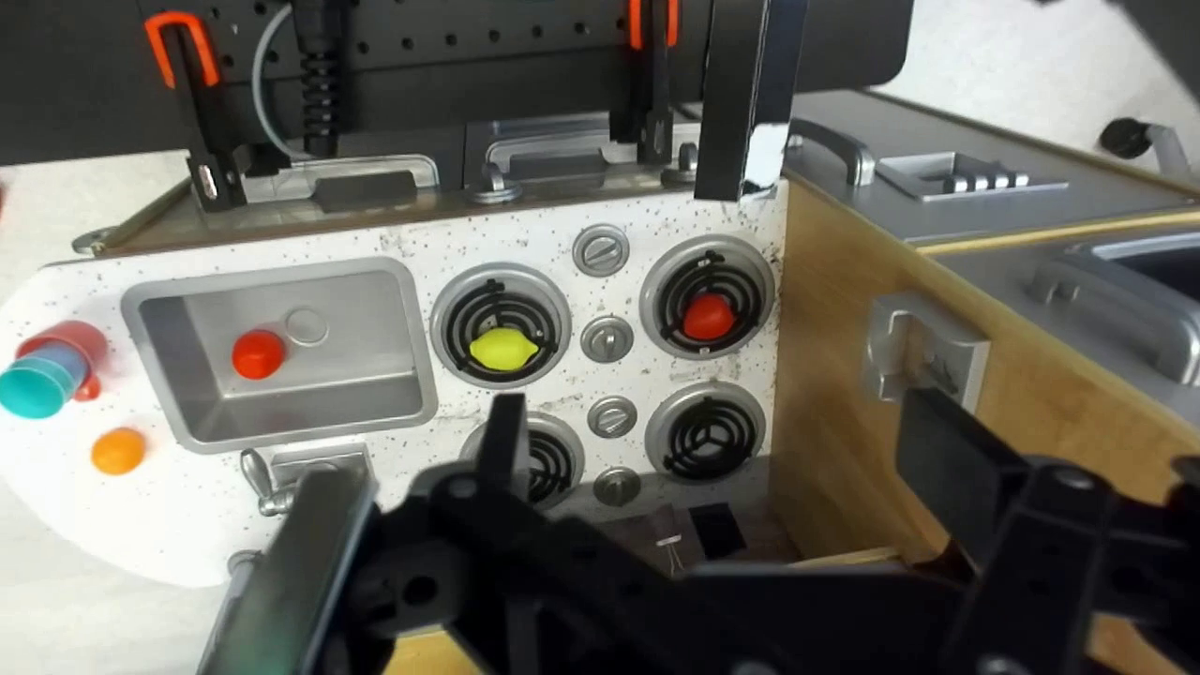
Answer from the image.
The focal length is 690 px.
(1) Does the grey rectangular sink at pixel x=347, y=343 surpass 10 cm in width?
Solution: yes
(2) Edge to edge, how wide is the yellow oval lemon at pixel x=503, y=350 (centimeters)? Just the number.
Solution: 4.8
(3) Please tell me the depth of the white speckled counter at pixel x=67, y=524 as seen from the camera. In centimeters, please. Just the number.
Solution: 69.6
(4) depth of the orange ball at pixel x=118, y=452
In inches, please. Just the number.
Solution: 25.1
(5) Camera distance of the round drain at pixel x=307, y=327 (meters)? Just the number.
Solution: 0.707
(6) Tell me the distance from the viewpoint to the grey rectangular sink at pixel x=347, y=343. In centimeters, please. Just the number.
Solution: 72.0
